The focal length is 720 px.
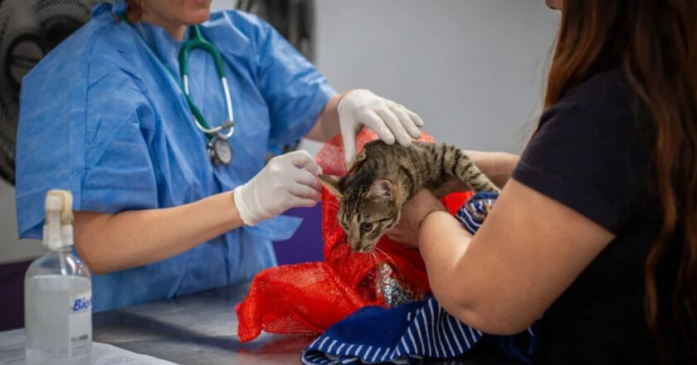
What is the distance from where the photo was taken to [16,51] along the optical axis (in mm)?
1763

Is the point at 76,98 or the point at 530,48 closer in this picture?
the point at 76,98

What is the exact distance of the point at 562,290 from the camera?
844mm

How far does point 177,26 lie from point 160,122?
0.30 meters

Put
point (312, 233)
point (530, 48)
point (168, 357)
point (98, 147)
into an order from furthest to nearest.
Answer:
point (530, 48), point (312, 233), point (98, 147), point (168, 357)

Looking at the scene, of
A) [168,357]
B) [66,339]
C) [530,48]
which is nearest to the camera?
[66,339]

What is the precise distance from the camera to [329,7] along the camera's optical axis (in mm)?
2619

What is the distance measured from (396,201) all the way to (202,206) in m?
0.42

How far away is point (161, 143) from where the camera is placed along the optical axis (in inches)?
58.6

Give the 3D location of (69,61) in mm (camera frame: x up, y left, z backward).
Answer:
(243, 562, -1458)

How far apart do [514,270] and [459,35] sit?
2210 millimetres

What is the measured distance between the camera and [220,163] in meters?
1.67

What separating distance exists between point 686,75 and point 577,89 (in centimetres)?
11

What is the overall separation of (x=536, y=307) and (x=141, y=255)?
853mm

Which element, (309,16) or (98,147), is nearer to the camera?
(98,147)

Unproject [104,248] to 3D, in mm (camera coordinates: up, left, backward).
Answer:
(-127, 472, -1397)

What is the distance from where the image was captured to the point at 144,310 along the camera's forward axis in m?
1.46

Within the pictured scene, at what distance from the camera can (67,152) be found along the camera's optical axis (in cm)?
136

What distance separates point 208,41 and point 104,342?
0.83 meters

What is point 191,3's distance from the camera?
5.22 feet

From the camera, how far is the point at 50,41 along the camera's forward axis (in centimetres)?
184

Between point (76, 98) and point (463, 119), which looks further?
point (463, 119)

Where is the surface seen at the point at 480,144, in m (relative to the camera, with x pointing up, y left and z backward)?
(0.16, -0.55, -2.99)
